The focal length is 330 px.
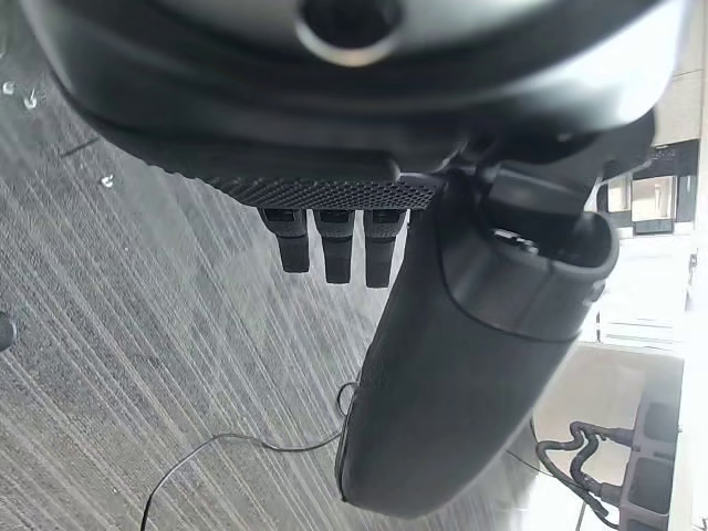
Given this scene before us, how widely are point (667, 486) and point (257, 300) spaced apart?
1334mm

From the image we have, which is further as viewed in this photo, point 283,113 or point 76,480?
point 76,480

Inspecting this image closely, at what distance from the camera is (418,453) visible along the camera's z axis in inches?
3.02

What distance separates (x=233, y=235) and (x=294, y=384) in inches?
15.25

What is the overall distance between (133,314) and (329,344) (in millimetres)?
456

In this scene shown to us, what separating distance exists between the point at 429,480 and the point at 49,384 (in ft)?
2.15

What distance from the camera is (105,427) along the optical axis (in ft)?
1.81

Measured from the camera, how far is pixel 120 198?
552mm

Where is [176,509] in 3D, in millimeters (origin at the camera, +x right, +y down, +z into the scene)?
(-365, 436, 634)

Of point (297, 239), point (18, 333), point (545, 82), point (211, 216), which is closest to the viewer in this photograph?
point (545, 82)

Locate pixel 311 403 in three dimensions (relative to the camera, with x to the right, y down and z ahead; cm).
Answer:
(-14.9, 32.1, 86.6)

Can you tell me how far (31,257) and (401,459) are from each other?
0.64 m

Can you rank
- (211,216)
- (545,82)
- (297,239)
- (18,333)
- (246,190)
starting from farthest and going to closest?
(211,216), (18,333), (297,239), (246,190), (545,82)

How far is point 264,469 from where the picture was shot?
2.532 feet

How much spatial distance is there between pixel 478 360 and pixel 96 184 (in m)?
0.67

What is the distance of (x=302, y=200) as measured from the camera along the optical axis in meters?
0.09

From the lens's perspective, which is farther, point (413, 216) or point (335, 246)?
point (335, 246)

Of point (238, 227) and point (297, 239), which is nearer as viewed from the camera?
point (297, 239)

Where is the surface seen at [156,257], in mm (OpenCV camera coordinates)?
(-376, -38, 594)

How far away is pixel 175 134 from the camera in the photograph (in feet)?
0.17

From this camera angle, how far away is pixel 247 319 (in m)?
0.73

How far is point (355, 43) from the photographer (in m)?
0.04

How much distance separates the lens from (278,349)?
79.0 cm
